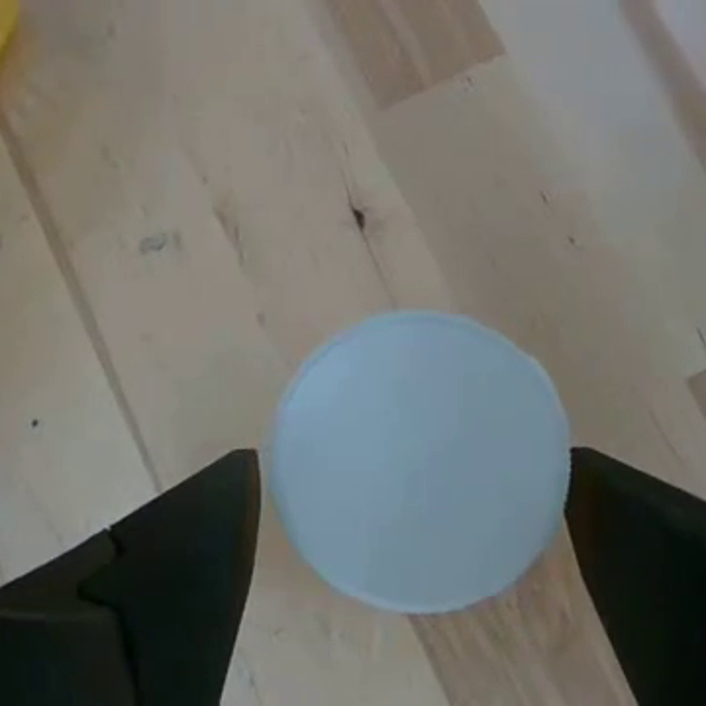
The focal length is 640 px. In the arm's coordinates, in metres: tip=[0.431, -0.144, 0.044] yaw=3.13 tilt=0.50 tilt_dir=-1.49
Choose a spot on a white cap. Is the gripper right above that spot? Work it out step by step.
White cap: pixel (418, 461)
Going straight down, the gripper lands at: (421, 470)
Error right in the image ≈ -0.001 m
Error up in the image ≈ 0.001 m
Image right, in the arm's axes = (cos(yaw), sin(yaw)) = (cos(3.13), sin(3.13)) = (-1.000, 0.012)
Image up, in the arm's axes = (-sin(yaw), cos(yaw)) = (-0.012, -1.000)
Move = error right × image right + error up × image up = -0.001 × (-1.000, 0.012) + 0.001 × (-0.012, -1.000) = (0.001, -0.001) m
Goal = tip + move = (0.431, -0.144) + (0.001, -0.001) = (0.432, -0.145) m
Length of the move = √(0.001² + (-0.001)²) = 0.001 m
Lined up (within 0.02 m)? 0.001 < 0.02, so yes
